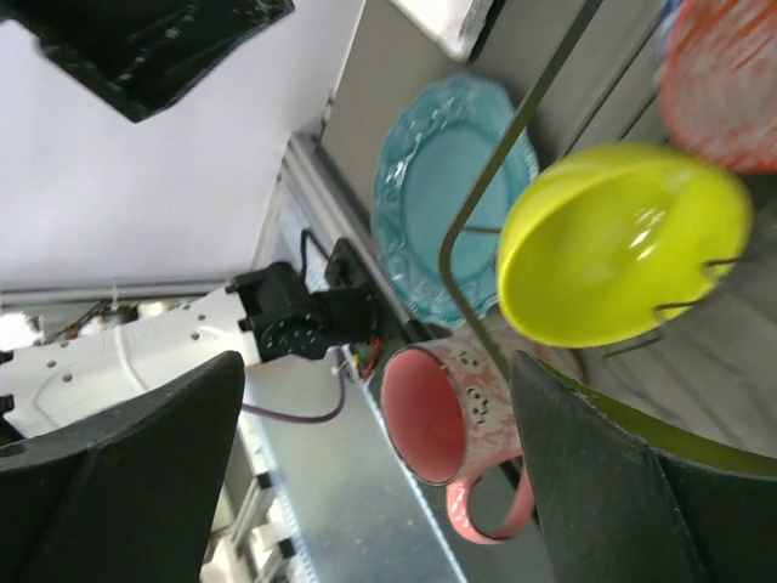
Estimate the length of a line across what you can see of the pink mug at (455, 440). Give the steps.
Real size: about 12.4 cm
Endpoints: (430, 342), (482, 543)
Apparent size = sqrt((482 - 430)^2 + (543 - 342)^2) = 208 px
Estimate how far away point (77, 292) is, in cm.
69.3
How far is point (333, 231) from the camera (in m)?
0.593
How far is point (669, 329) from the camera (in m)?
0.281
